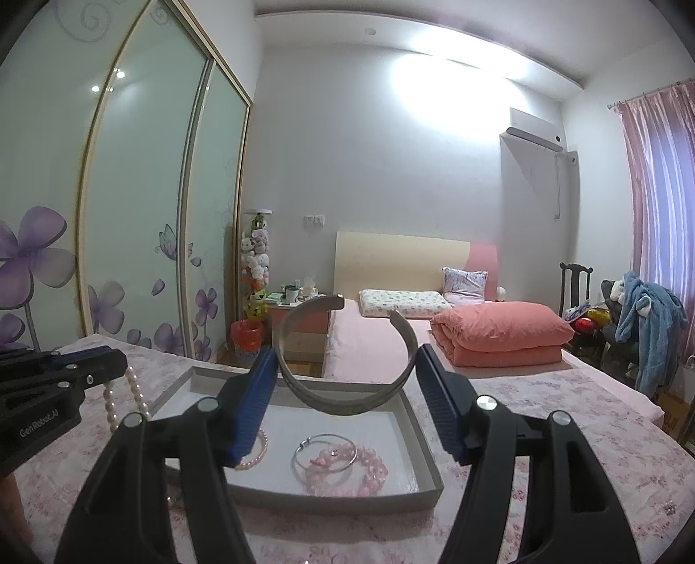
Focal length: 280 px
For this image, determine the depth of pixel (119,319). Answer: 91.1 cm
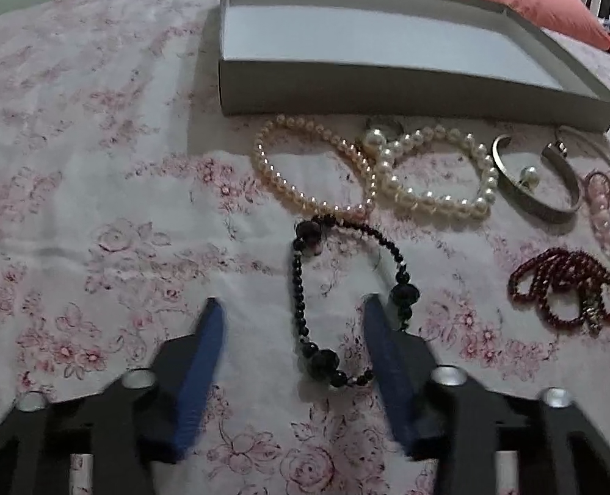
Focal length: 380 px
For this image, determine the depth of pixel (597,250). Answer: 16.8 cm
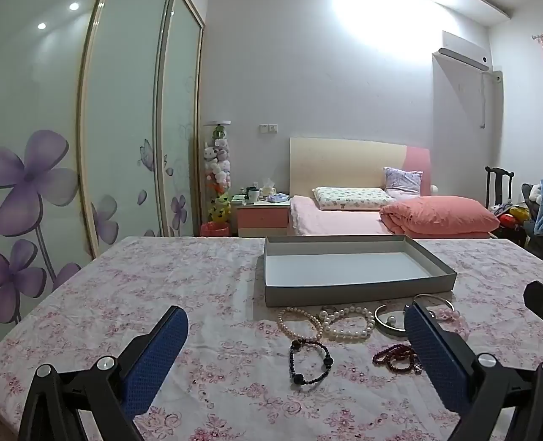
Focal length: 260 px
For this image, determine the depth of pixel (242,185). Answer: 249.8 cm
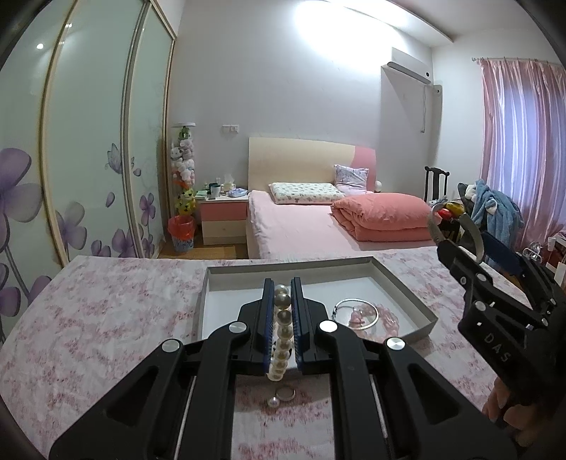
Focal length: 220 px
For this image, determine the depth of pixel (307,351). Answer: 7.0 cm
